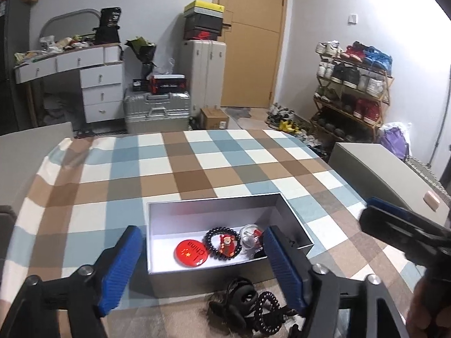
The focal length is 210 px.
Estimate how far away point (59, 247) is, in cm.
23.0
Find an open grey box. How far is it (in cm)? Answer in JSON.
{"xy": [222, 213], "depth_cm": 26.8}
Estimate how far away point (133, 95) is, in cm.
128.3
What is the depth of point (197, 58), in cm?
138.5
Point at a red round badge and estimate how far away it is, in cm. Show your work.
Pixel: (190, 252)
Endpoints: (176, 246), (206, 260)
Apparent size = √((206 − 176)² + (260 − 246)²) = 33 px
Real size ≈ 4.2 cm
Distance = focal length × real size ÷ apparent size = 210 × 4.2 ÷ 33 = 26.7 cm
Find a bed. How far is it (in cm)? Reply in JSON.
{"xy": [235, 163], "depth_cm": 44.8}
